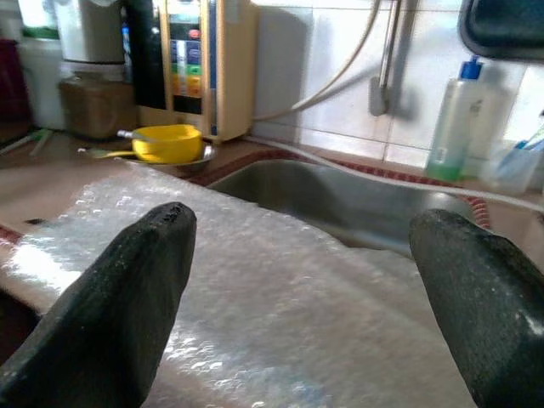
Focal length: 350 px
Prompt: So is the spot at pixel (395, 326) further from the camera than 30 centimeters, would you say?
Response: No

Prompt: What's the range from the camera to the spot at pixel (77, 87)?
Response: 63.5 centimeters

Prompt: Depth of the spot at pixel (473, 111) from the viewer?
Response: 56.4 centimeters

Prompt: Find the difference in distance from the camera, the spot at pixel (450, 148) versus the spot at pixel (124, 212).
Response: 22.0 centimeters

